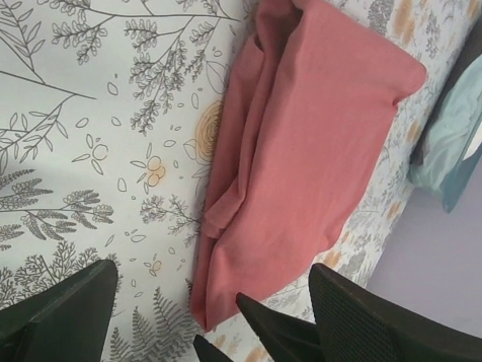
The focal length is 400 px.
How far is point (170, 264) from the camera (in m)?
0.27
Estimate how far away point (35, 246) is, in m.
0.18
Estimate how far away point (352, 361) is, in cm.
10.1
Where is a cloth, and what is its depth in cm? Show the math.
Pixel: (318, 82)
Endpoints: (194, 316), (353, 20)
Size in pixels = sqrt((353 - 194)^2 + (316 - 20)^2) = 336 px
Physical size ≈ 23.0 cm
Distance from the camera = focal length * physical size / size in pixels = 400 * 23.0 / 336 = 27.4 cm
